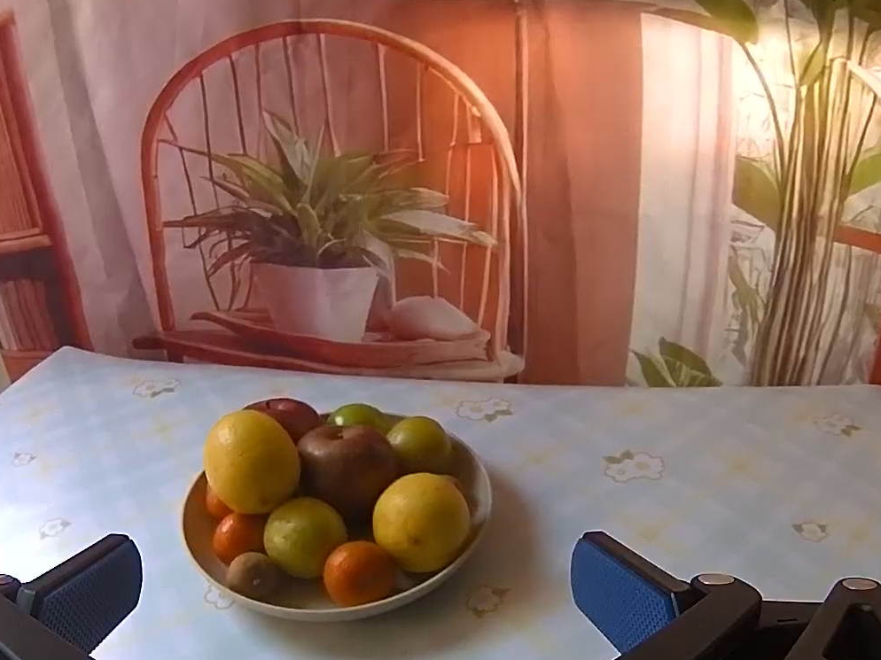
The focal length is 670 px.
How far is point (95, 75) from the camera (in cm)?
63.4
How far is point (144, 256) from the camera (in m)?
0.743
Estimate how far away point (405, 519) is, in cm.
36.1
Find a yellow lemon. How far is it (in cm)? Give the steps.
Position in the image: (252, 457)
Opposite edges: (214, 425), (286, 498)
Size in pixels = √((286 − 214)² + (498 − 425)²) = 103 px
Actual size ≈ 6.0 cm
Distance from the camera = focal length × actual size / size in pixels = 670 × 6.0 / 103 = 39.0 cm
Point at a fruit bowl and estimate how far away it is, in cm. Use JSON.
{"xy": [306, 601], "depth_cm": 36.9}
